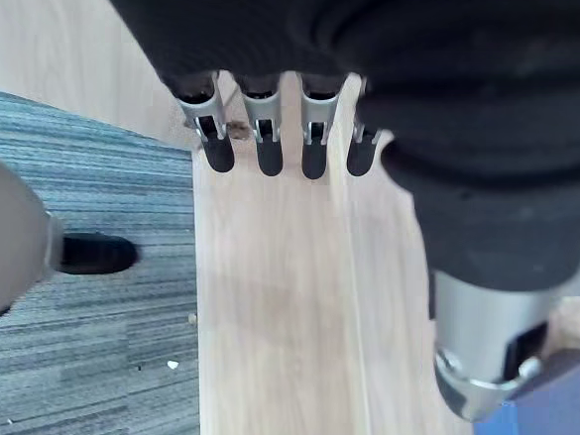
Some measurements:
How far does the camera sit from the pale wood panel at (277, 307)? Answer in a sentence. The camera sees the pale wood panel at (277, 307) at a depth of 608 mm.
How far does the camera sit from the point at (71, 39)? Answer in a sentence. The camera sees the point at (71, 39) at a depth of 359 mm.
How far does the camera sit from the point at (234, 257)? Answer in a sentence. The camera sees the point at (234, 257) at a depth of 585 mm.
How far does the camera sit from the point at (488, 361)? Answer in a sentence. The camera sees the point at (488, 361) at a depth of 61 mm.
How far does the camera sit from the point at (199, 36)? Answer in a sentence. The camera sees the point at (199, 36) at a depth of 65 mm.
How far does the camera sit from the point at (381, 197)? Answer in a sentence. The camera sees the point at (381, 197) at a depth of 244 mm.
